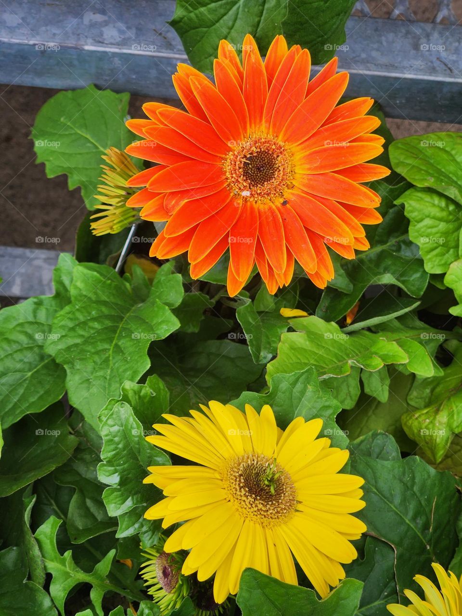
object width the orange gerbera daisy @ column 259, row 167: 4 in
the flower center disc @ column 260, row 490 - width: 1 in
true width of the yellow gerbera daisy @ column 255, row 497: 3 in
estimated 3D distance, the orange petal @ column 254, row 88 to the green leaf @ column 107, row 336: 5 in
